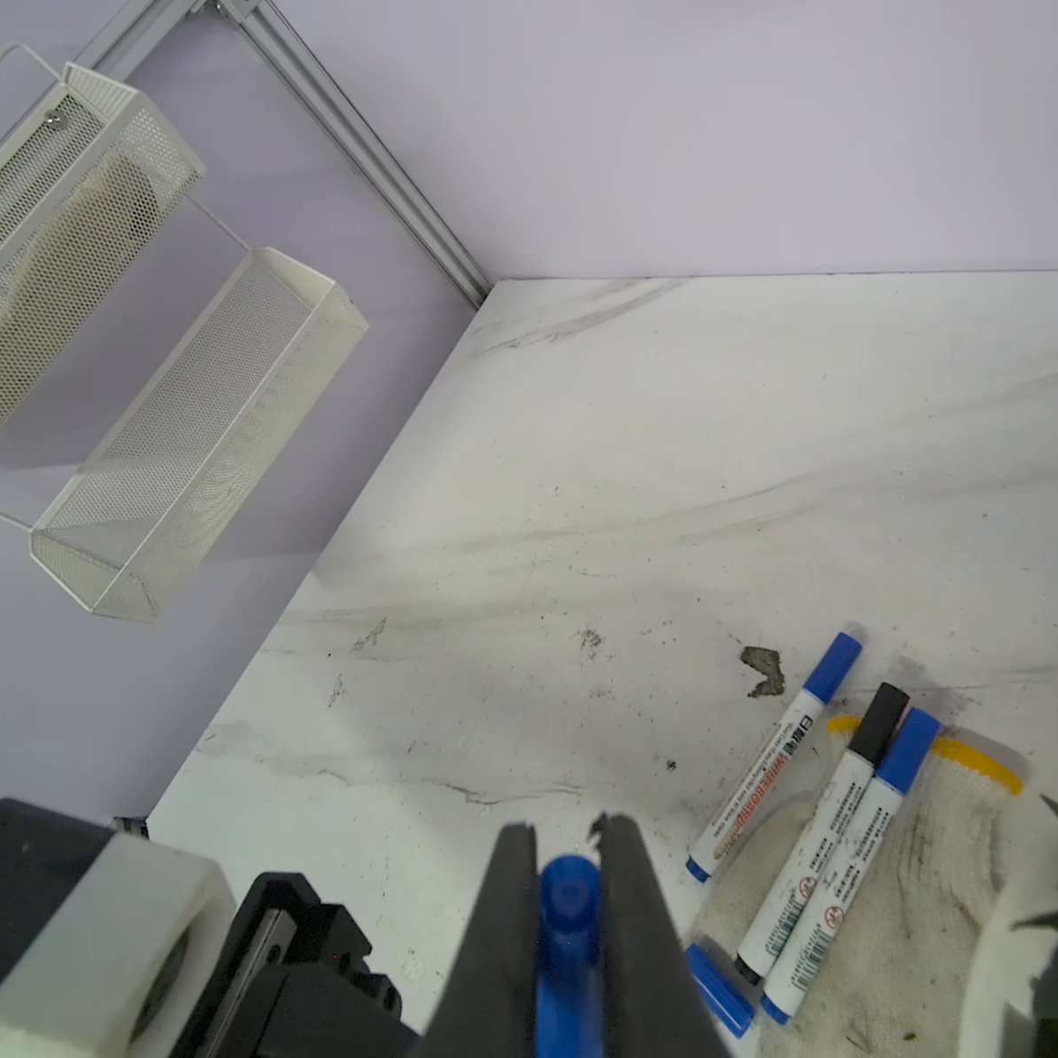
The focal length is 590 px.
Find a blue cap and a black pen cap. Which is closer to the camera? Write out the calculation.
Blue cap: pixel (834, 666), depth ≈ 30.3 cm
Black pen cap: pixel (869, 740), depth ≈ 27.0 cm
Depths: 27.0 < 30.3
Answer: black pen cap
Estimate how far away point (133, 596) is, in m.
0.491
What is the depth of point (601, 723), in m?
0.376
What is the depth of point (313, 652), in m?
0.601
